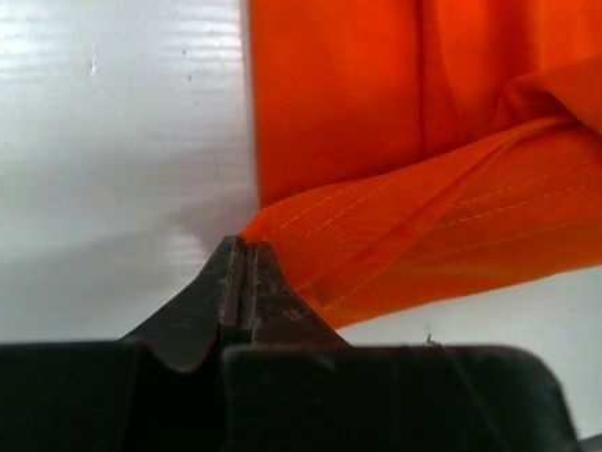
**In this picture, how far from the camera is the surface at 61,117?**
about 6.4 inches

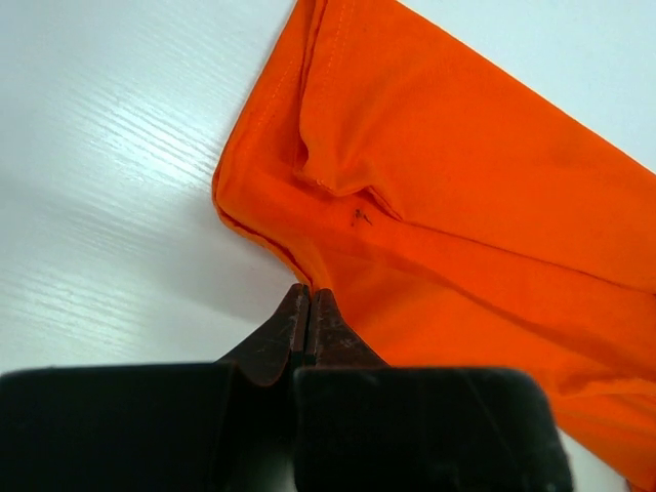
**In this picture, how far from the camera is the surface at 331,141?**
about 9.6 inches

